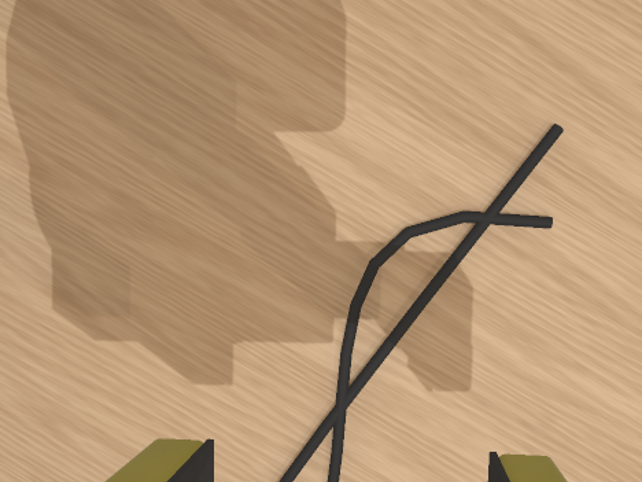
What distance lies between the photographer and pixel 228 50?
19.3 centimetres

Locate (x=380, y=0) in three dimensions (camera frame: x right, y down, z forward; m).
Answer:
(0.022, -0.085, 0.187)

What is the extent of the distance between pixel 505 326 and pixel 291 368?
8.1 centimetres

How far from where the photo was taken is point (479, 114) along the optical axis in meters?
0.18

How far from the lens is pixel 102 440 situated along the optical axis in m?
0.20

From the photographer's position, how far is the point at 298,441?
0.622 ft

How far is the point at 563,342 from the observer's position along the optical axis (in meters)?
0.18

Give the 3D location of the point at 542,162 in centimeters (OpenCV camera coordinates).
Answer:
(8.0, -2.8, 17.9)

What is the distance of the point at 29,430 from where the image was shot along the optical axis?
0.20 metres

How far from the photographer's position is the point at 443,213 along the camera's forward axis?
18.3 cm

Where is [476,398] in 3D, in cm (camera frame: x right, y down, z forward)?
(5.8, 5.9, 18.2)

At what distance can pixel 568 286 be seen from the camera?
0.583 feet

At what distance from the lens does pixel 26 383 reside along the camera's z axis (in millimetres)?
202
